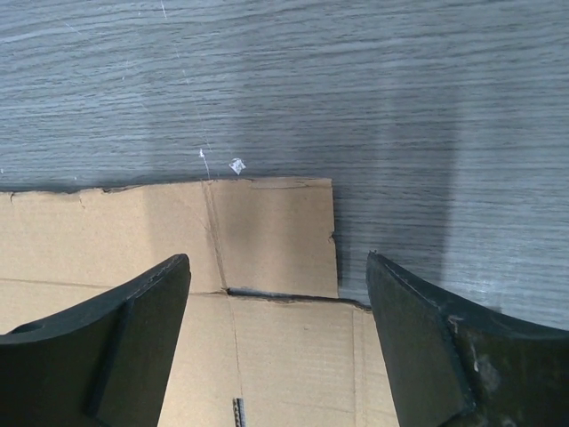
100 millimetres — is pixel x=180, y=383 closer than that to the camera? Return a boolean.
false
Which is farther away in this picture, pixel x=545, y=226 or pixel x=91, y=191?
pixel x=91, y=191
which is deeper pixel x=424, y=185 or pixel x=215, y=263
pixel x=215, y=263
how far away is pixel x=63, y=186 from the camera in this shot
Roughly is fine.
199 millimetres
